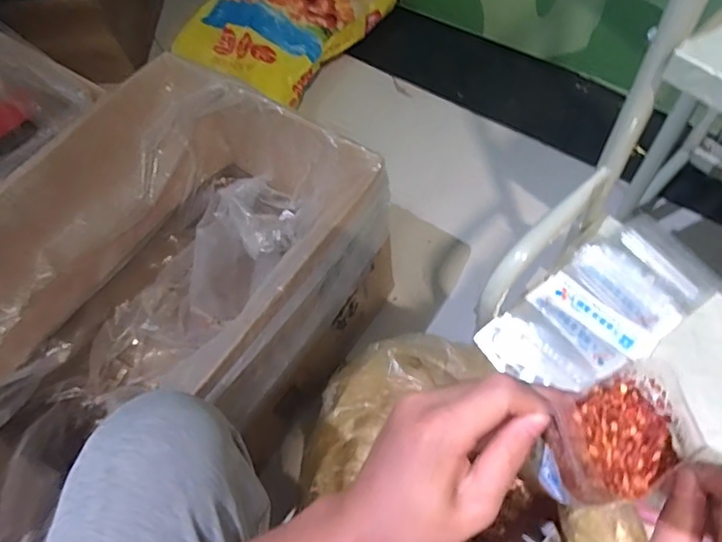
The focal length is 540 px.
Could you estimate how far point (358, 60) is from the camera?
117.9 centimetres

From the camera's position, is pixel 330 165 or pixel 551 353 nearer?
pixel 551 353

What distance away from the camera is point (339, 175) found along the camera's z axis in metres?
0.650

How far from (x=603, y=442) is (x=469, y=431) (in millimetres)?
74

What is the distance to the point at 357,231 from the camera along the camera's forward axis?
61.0 centimetres

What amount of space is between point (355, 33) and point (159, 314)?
28.09 inches

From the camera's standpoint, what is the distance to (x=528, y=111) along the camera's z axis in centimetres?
109.3

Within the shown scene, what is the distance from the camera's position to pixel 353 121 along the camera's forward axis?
1072mm

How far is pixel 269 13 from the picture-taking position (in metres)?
1.066

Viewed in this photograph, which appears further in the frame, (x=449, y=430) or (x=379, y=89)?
(x=379, y=89)

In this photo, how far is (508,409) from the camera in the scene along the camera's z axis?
26.0 cm

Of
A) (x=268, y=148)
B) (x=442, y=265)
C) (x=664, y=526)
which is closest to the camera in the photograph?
(x=664, y=526)

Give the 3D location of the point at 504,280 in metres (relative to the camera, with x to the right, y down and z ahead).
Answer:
(0.149, 0.010, 0.542)

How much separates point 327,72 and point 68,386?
0.776m

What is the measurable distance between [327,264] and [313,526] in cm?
33.2

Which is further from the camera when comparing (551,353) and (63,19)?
(63,19)

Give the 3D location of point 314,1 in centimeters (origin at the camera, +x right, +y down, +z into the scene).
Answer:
(-9.0, -54.8, 110.7)

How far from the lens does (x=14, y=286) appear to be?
68.3cm

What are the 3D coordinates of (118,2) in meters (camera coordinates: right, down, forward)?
(-0.504, -0.563, 1.173)

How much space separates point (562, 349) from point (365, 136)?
618 millimetres

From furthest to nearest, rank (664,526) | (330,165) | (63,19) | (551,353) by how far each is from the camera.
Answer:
(63,19) → (330,165) → (551,353) → (664,526)

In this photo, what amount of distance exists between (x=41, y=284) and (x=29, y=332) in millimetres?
65

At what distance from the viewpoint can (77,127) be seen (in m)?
0.683
